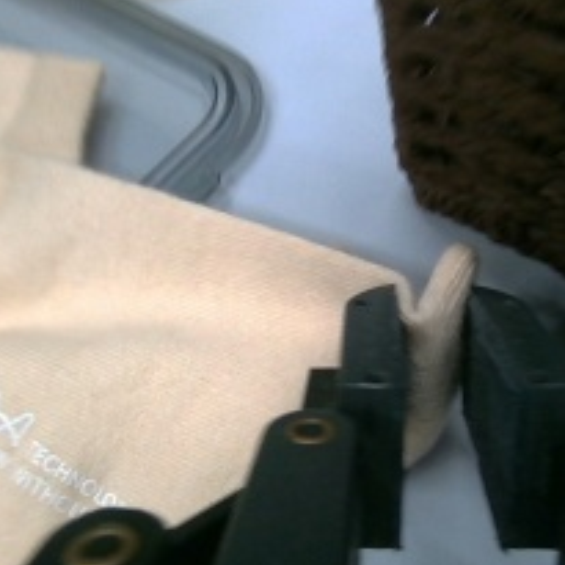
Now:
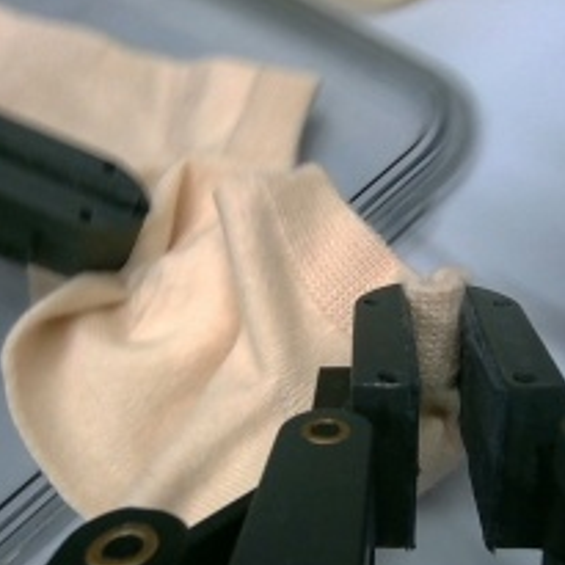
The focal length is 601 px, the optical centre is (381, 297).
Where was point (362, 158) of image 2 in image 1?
[153, 143]
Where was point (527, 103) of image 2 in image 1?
[313, 78]
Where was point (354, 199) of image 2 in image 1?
[146, 180]
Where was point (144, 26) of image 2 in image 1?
out of view
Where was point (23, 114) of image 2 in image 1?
out of view
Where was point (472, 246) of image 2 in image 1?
[262, 220]
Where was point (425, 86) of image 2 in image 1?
[214, 67]
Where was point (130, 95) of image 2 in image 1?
out of view
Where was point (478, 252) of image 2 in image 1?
[267, 225]
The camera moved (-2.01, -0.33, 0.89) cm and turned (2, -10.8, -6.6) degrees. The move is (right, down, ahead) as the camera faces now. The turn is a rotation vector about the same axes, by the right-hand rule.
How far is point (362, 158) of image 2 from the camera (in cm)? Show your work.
In image 1: (153, 143)
Lens distortion: small
With the camera's turn undone = (153, 143) rotated by (-2, 10.8, 6.6) degrees = (293, 155)
Parallax in x = 293 − 362 = -69 px
Pixels from centre = 293 − 381 = -88 px
Depth = (focal length × move right − pixels from centre × move ahead) ÷ parallax = (601 × (-2.01) − (-88) × 0.89) ÷ (-69) = (-1208.01 − (-78.32)) ÷ (-69) = -1129.69 ÷ (-69) = 16.4 cm
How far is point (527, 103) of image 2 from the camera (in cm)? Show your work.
In image 1: (313, 78)
Lens distortion: small
With the camera's turn undone = (313, 78) rotated by (-2, 10.8, 6.6) degrees = (451, 102)
Parallax in x = 451 − 527 = -76 px
Pixels from centre = 451 − 381 = 70 px
Depth = (focal length × move right − pixels from centre × move ahead) ÷ parallax = (601 × (-2.01) − 70 × 0.89) ÷ (-76) = (-1208.01 − 62.3) ÷ (-76) = -1270.31 ÷ (-76) = 16.7 cm
